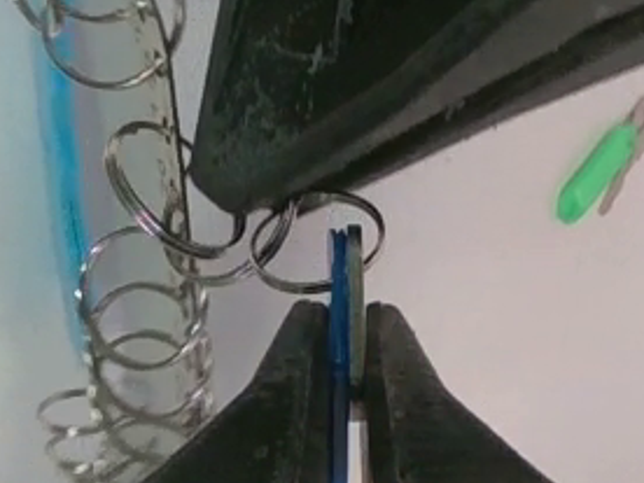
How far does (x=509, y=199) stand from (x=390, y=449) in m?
0.30

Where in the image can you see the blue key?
(344,276)

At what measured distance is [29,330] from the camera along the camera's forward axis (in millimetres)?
281

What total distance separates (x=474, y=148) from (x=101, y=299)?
0.15 metres

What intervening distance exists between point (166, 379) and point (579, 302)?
0.21 metres

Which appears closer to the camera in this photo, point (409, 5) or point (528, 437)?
point (409, 5)

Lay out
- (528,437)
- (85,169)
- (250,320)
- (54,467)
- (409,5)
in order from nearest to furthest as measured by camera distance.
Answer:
(409,5)
(85,169)
(54,467)
(250,320)
(528,437)

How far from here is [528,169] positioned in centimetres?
38.5

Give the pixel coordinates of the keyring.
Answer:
[120,38]

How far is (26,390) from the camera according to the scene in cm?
28.8

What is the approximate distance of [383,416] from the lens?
0.10 meters

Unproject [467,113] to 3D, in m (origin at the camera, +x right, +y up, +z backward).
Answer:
(0.017, 0.015, -0.118)

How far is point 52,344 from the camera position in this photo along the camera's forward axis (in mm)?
287

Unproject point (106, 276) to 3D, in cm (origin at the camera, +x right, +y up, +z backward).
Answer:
(-6.1, -1.0, -28.8)

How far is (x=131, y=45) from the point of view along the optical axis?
26.5 cm

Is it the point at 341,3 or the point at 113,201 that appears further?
the point at 113,201

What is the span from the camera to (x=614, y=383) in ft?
1.59

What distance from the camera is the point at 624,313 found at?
466mm
